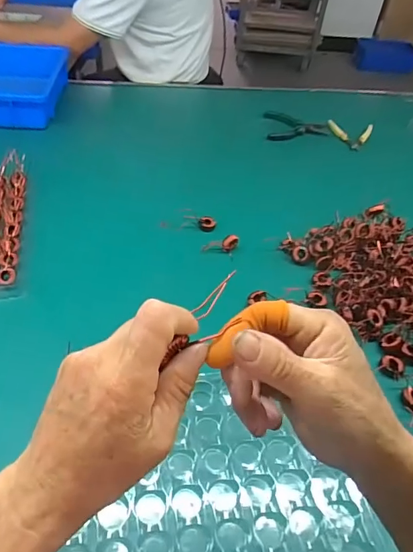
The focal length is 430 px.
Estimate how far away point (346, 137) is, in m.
0.930
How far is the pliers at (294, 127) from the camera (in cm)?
93.5
